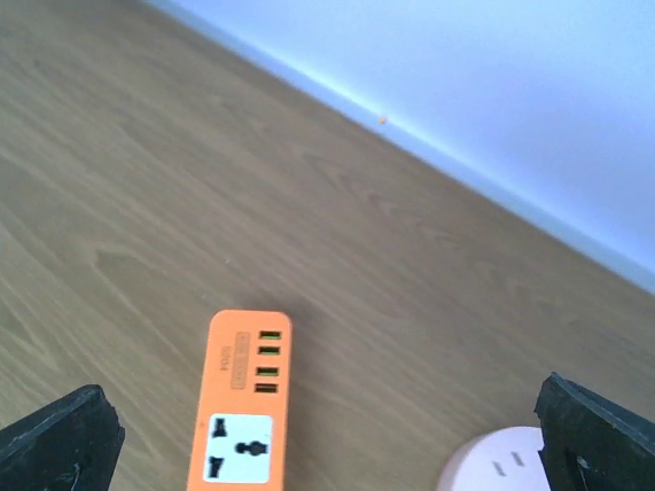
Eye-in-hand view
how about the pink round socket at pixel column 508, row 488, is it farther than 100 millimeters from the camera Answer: yes
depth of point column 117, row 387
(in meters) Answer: 0.275
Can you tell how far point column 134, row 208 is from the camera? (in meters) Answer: 0.340
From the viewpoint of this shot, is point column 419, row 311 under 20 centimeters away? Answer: no
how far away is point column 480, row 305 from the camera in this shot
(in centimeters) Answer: 32.4
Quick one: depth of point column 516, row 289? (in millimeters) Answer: 334
